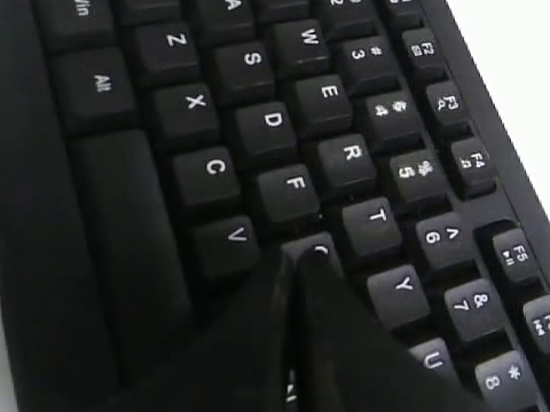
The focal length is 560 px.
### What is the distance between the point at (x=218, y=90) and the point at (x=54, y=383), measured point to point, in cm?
About 7.9 centimeters.

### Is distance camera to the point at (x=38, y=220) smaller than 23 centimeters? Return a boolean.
True

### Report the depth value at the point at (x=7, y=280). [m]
About 0.132 meters.

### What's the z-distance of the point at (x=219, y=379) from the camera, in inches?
About 2.7 inches.

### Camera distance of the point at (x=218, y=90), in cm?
About 15.0 centimeters.

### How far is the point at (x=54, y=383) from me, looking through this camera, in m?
About 0.126 meters.

